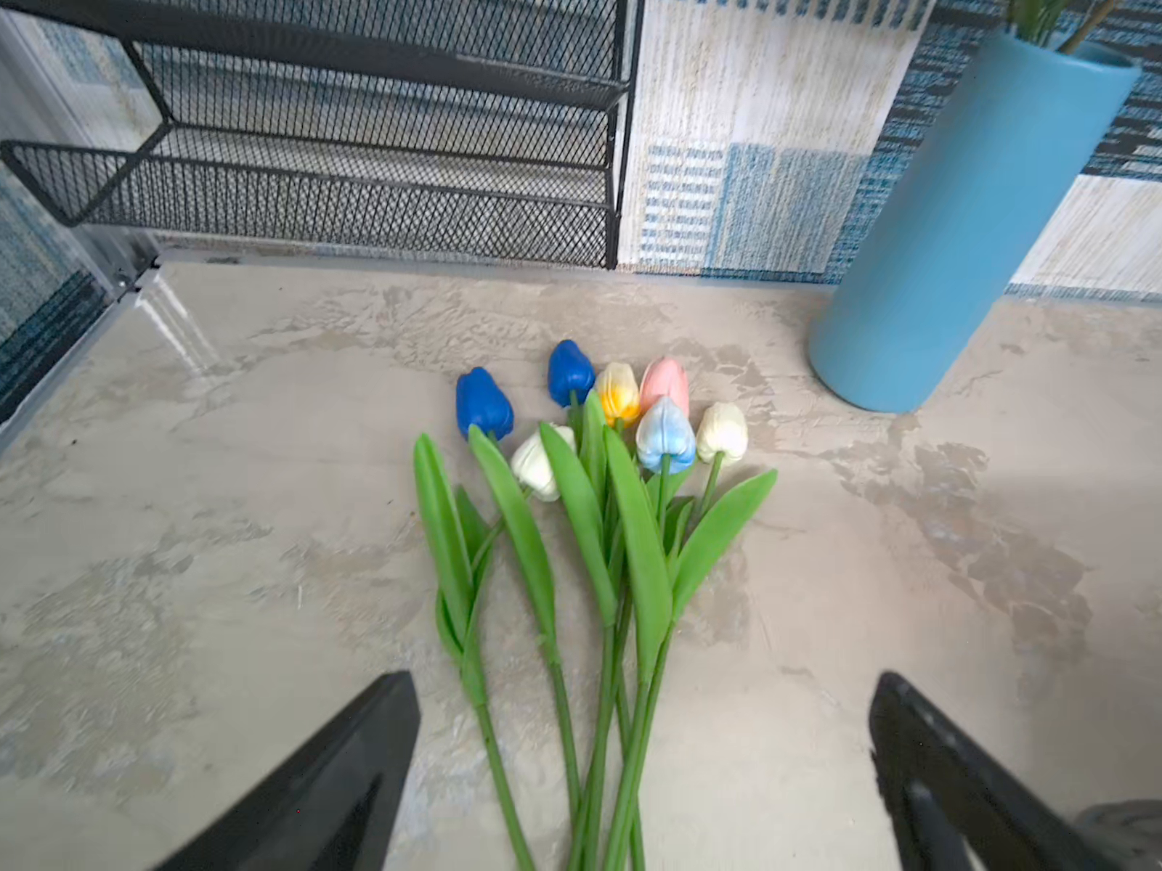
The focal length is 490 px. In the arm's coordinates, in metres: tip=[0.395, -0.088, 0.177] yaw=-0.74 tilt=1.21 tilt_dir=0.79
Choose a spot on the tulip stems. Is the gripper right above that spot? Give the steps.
Tulip stems: pixel (609, 717)
Spot straight below the gripper: (589, 810)
Gap right in the image ≈ 0.007 m
Gap up in the image ≈ 0.032 m
Image right, in the arm's axes = (cos(yaw), sin(yaw)) = (cos(-0.74), sin(-0.74)) = (0.738, -0.674)
Image up, in the arm's axes = (-sin(yaw), cos(yaw)) = (0.674, 0.738)
Move = gap right · image right + gap up · image up = 0.007 · (0.738, -0.674) + 0.032 · (0.674, 0.738) = (0.027, 0.019) m
New position = tip + move = (0.395, -0.088) + (0.027, 0.019) = (0.422, -0.069) m
Length of the move = √(0.027² + 0.019²) = 0.033 m
Lined up (within 0.02 m)? 0.033 ≥ 0.02, so no
